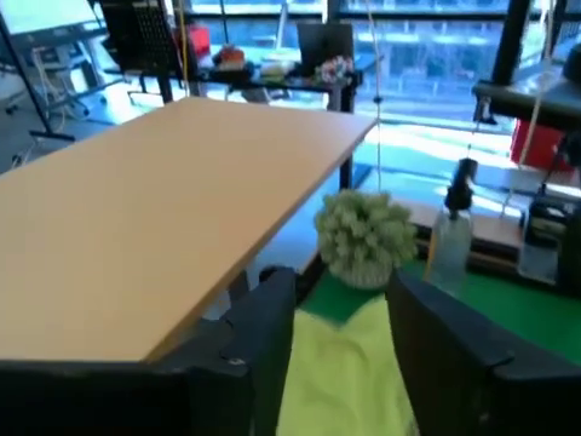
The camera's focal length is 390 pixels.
1. Tell me the distance from the viewpoint to the point at <127, 135>. I need it in centimetres.
118.5
2. Tell me the distance from the viewpoint to the point at <234, 214>. I need it in centimetres.
76.5
3. Which is further off, the point at <213, 245> or the point at <351, 211>?
point at <213, 245>
4. Distance from the point at <127, 135> to the point at <351, 211> (centimetres)?
89.7
5. Nearer to camera: the point at <26, 311>, or the point at <137, 51>?
point at <26, 311>
6. camera to the point at <276, 75> distance pls
I need it in centimetres.
211.1
7. How far is the point at <137, 51> away from the point at <276, 75> (centimetres)?
88.6
